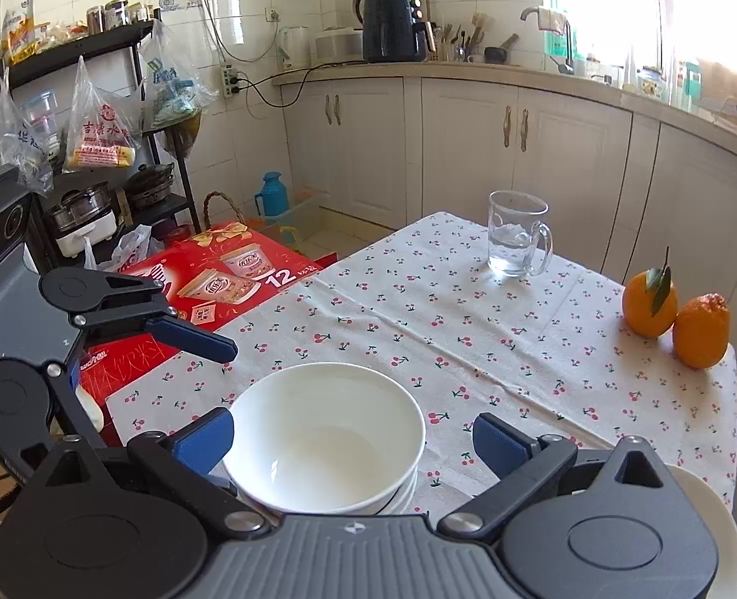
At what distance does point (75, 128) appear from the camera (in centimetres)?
79.3

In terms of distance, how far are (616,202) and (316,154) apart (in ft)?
4.460

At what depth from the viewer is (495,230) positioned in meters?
0.460

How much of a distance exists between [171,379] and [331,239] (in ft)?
5.086

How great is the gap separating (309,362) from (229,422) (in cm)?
24.0

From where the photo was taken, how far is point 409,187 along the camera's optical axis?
58.18 inches

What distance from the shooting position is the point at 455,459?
267mm

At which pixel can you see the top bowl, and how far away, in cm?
(325, 435), 22.6 cm

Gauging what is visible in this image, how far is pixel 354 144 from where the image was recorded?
5.104 feet

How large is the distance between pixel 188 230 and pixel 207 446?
1.437 meters

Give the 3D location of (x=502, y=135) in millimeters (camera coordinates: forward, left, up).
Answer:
(1094, -444, 548)

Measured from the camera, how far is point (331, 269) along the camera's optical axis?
0.503 meters

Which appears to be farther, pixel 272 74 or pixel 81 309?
pixel 272 74

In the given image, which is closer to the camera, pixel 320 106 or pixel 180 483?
pixel 180 483

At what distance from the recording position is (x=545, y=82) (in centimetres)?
87.0

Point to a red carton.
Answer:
(207,284)

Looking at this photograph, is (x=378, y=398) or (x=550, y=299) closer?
(x=378, y=398)

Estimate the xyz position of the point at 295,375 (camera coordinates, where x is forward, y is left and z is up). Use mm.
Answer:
(229, 46, -47)

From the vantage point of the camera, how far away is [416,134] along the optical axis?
1.325 metres
